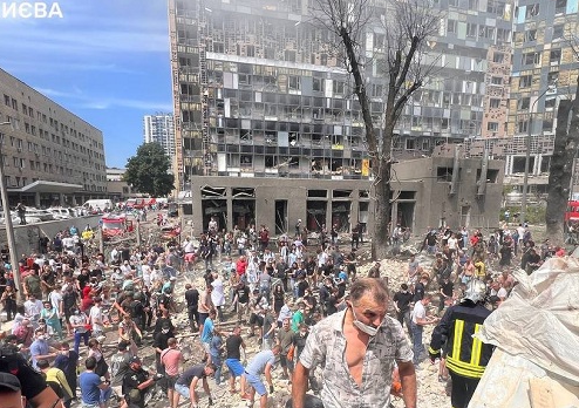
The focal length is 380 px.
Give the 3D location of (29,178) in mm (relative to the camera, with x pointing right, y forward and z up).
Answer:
(-35137, 56333, 2997)

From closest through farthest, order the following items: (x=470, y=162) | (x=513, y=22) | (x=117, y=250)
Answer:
(x=117, y=250) < (x=470, y=162) < (x=513, y=22)

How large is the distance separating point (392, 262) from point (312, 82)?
26.5 meters

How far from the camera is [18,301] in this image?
1505 cm

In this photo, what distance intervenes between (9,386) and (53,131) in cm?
7551

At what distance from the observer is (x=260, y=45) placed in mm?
39906

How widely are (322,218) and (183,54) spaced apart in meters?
25.9

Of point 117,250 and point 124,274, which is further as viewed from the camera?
point 117,250

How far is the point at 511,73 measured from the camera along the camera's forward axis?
4868 centimetres

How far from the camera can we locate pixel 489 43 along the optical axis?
46125mm

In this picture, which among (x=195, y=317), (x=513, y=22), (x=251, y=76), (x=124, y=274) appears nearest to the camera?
(x=195, y=317)

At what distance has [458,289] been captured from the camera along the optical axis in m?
12.9

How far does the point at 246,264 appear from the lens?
1501 centimetres

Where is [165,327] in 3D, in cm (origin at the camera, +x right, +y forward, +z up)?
(-299, 938, -306)

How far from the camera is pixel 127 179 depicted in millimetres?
67272

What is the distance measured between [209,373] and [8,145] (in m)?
56.4

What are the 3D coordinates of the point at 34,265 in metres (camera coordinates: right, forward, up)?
(-10.14, 16.12, -2.58)

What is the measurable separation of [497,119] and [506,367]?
5550cm

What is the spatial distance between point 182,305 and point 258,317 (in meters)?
4.45

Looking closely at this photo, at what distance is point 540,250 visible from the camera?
51.0ft

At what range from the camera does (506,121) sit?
161ft

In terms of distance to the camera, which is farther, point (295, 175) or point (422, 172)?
point (295, 175)

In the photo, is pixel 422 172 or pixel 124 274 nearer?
pixel 124 274
